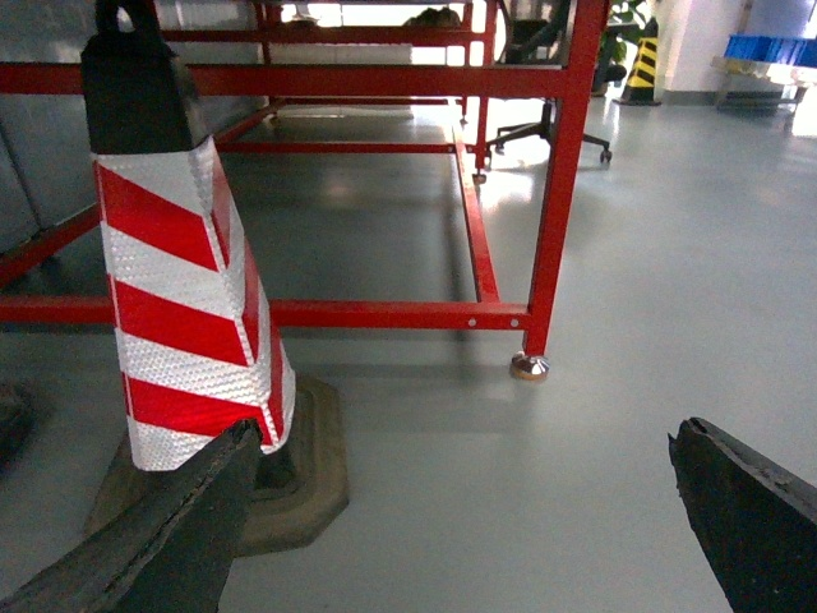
How wide should I open the fingers to get around the red strip at [141, 213]? (in centimetres)
5.4
Tell me the distance from the camera to the red strip at [141, 213]. (in centimetres)
57.0
